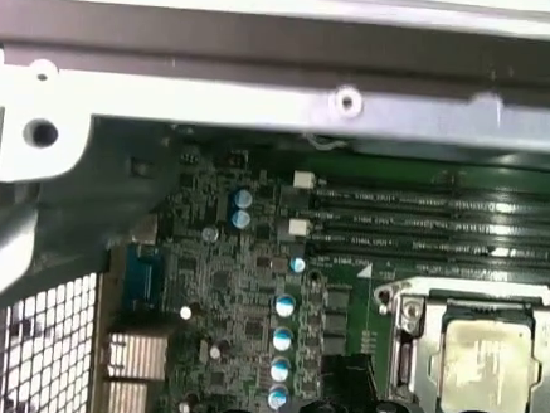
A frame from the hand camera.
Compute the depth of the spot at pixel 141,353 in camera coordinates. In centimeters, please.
Approx. 20.9 centimeters.
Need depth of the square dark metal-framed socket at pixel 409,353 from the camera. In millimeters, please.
Approx. 225 millimeters.
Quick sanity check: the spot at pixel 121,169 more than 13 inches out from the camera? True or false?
False.
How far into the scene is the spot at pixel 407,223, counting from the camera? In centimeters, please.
Approx. 22.8 centimeters.
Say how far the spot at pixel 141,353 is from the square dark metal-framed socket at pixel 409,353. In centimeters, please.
Approx. 11.6 centimeters.
